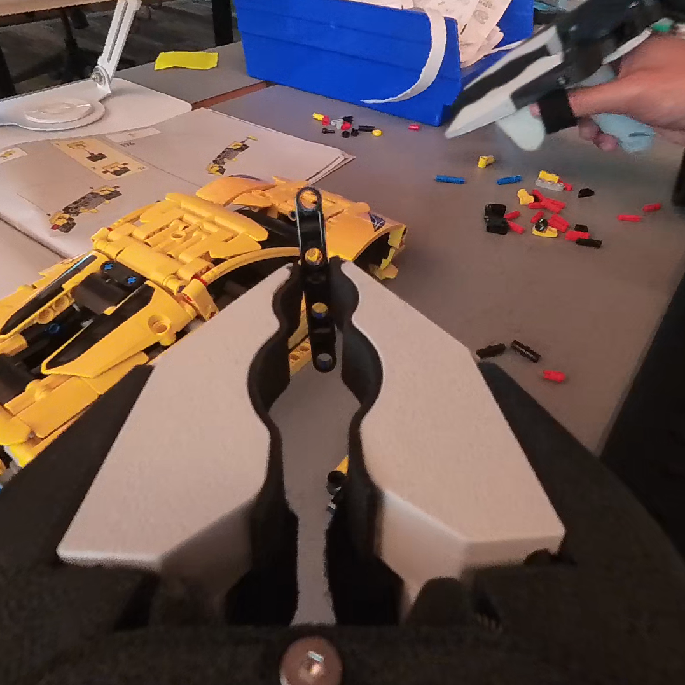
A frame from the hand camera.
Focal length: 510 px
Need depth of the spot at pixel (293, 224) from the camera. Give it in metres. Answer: 0.309
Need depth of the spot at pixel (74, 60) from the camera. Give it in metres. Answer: 2.171
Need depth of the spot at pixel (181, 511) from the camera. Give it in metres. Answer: 0.069
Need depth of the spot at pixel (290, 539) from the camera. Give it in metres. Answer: 0.205
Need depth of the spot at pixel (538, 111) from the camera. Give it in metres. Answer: 0.395
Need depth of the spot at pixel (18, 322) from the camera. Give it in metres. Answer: 0.204
